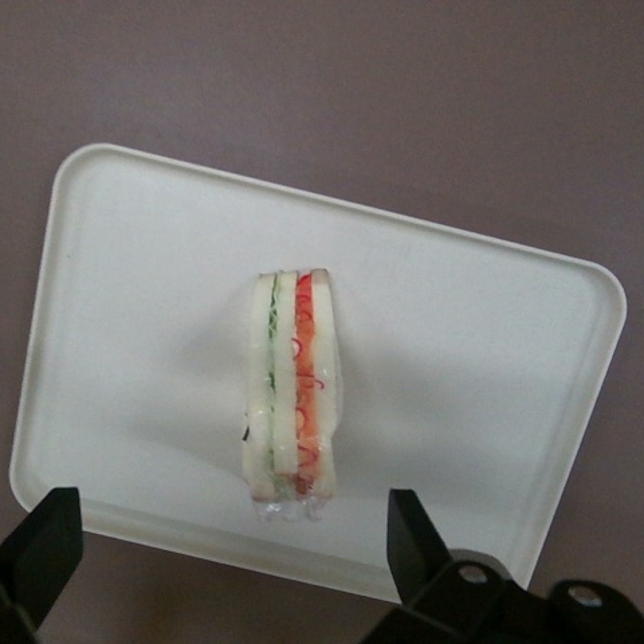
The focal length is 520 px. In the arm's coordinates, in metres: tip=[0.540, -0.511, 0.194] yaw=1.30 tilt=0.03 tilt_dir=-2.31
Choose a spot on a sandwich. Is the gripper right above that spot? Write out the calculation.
Sandwich: pixel (293, 388)
Going straight down, the gripper lands at: (261, 386)
Error right in the image ≈ 0.018 m
Error up in the image ≈ 0.000 m
Image right, in the arm's axes = (cos(yaw), sin(yaw)) = (cos(1.30), sin(1.30)) = (0.267, 0.964)
Image up, in the arm's axes = (-sin(yaw), cos(yaw)) = (-0.964, 0.267)
Move = error right · image right + error up · image up = 0.018 · (0.267, 0.964) + 0.000 · (-0.964, 0.267) = (0.005, 0.017) m
New position = tip + move = (0.540, -0.511) + (0.005, 0.017) = (0.545, -0.494) m
Distance to move = √(0.005² + 0.017²) = 0.018 m
Lined up (within 0.02 m)? 0.018 < 0.02, so yes
